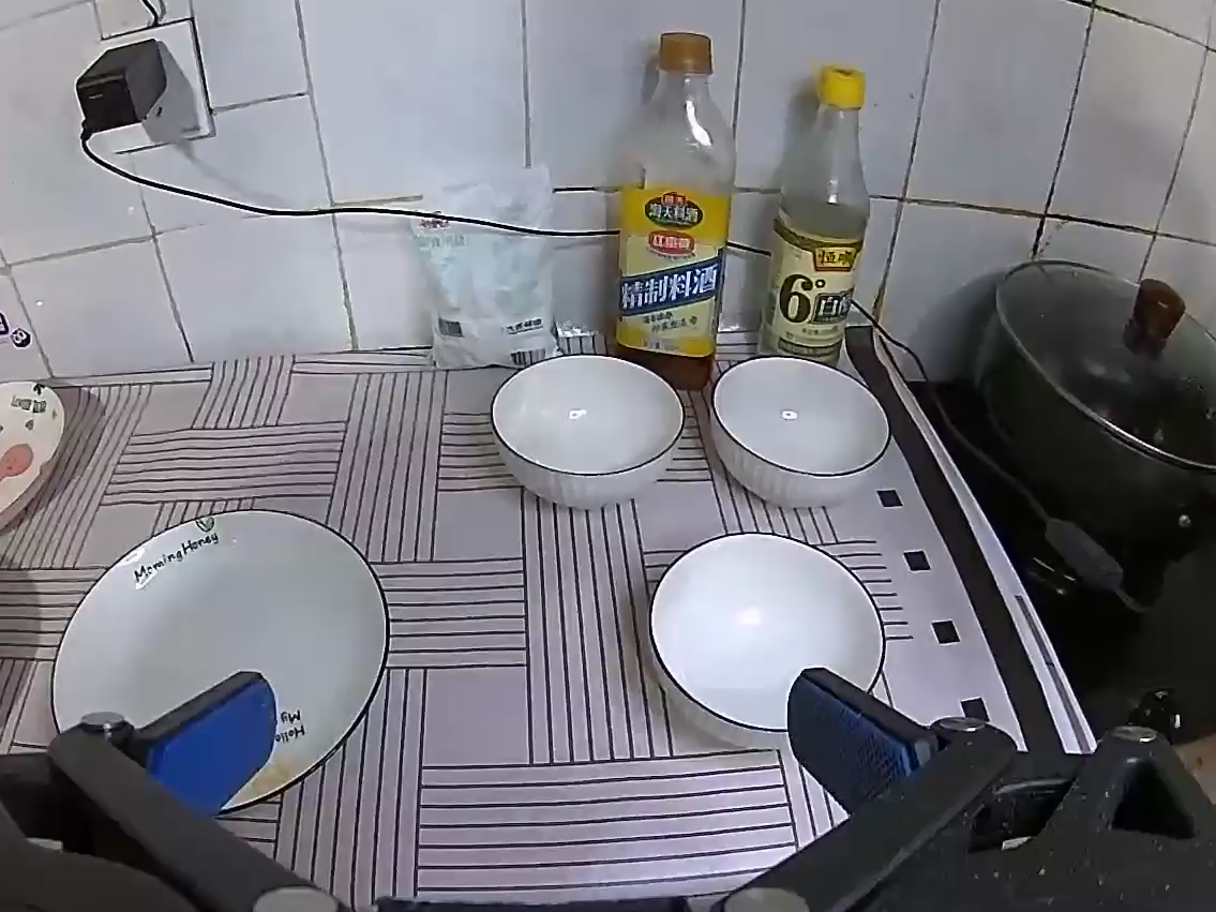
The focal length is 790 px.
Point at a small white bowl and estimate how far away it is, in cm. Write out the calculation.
Pixel: (584, 430)
Endpoints: (494, 431), (680, 431)
Span in pixels = 680 - 494 = 186 px
Actual span ~ 11.7 cm
Depth = focal length * actual span / span in pixels = 790 * 11.7 / 186 = 49.7 cm
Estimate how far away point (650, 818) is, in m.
0.360
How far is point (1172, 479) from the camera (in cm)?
38.9
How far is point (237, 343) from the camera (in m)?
0.636
